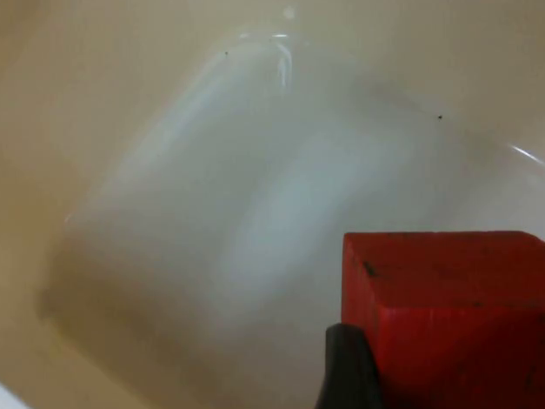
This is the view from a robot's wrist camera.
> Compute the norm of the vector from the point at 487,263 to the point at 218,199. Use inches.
7.1 in.
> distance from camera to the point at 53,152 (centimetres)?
24.5 cm.
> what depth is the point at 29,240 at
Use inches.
10.2 in.
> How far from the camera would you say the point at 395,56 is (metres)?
0.277 m.
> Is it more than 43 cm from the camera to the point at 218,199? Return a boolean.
False
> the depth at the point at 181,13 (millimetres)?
268 mm.
